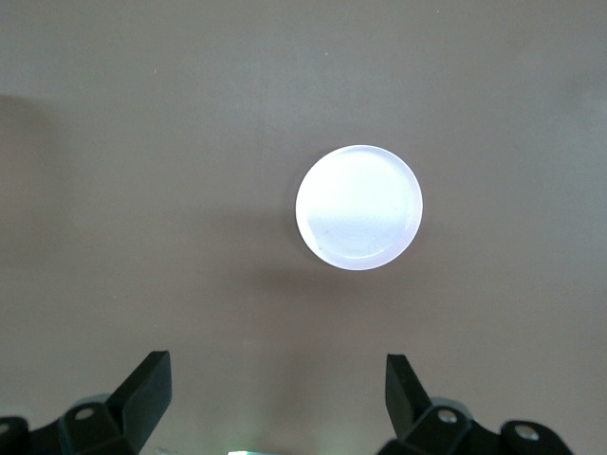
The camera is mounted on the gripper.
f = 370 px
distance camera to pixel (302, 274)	57 centimeters
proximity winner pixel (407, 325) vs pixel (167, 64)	pixel (167, 64)
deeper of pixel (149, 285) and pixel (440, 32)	pixel (149, 285)
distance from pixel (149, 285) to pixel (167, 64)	33 centimeters
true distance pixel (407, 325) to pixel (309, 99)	38 centimeters
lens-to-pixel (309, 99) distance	52 centimeters
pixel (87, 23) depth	49 centimeters
